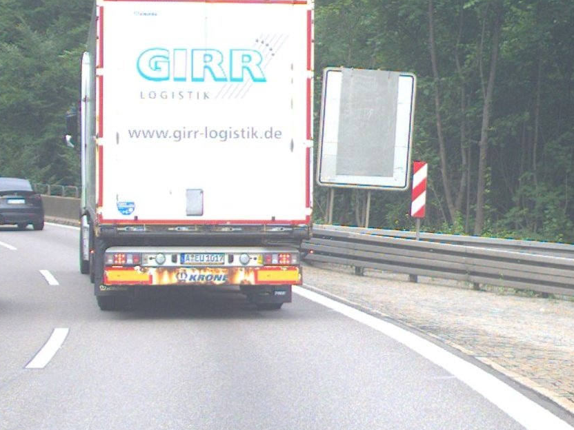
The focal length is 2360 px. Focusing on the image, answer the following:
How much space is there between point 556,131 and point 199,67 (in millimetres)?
40059

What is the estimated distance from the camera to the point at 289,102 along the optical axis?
2710 centimetres

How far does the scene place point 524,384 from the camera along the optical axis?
18.5 metres

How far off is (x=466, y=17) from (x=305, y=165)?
111 feet

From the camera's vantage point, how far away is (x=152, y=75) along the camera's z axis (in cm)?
2699

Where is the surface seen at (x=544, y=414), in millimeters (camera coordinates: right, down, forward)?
(1765, 1359, 16140)

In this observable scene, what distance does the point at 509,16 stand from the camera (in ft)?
174

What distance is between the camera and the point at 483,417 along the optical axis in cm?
1600

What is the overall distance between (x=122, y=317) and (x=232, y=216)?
80.0 inches

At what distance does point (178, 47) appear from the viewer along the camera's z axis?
88.6 feet

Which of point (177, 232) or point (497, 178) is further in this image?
point (497, 178)

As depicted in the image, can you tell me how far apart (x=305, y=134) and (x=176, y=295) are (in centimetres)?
236

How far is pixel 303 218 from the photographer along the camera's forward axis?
89.2 ft

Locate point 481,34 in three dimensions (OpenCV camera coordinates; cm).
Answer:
(455, -419, 5511)

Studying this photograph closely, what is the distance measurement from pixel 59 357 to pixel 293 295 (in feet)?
27.6

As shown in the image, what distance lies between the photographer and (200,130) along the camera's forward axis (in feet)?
88.7

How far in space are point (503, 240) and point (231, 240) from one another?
1759 cm

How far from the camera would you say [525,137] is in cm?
5897

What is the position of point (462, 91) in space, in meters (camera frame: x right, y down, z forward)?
(4.11, -2.87, 55.31)
